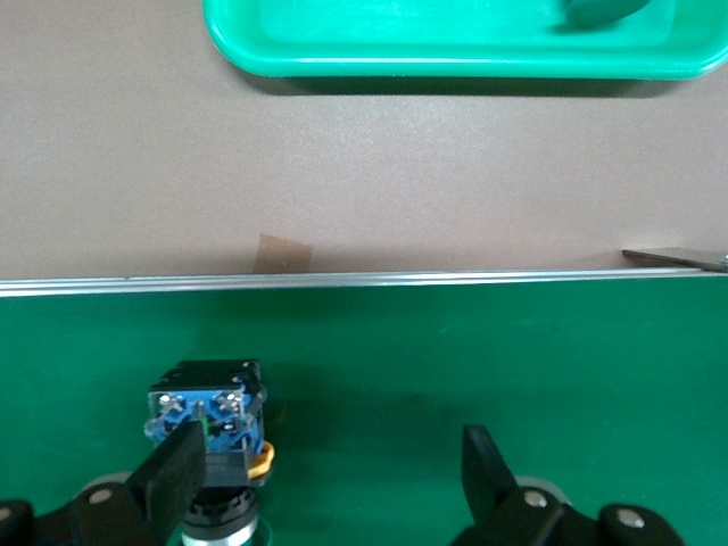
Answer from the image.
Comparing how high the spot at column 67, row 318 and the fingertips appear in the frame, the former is higher.
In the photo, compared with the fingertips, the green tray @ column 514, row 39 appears higher.
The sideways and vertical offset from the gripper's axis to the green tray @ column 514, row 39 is 8.7 cm right and 17.2 cm up.
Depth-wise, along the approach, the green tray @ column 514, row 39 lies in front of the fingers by 7.9 cm.
